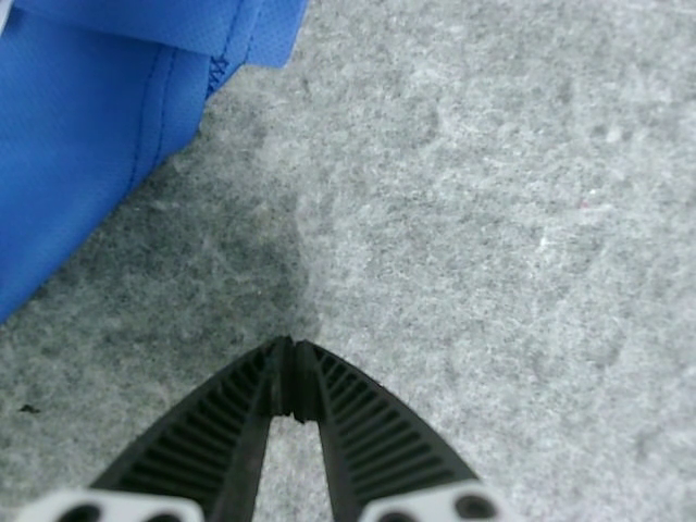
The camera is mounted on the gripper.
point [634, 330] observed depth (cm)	13.6
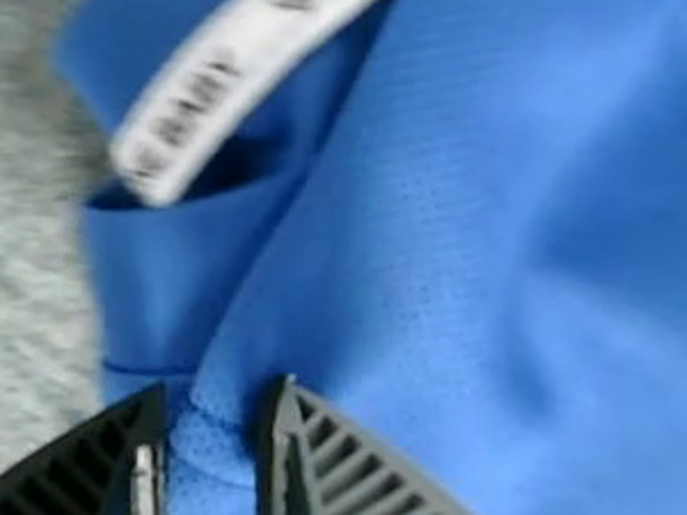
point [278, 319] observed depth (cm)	13.6
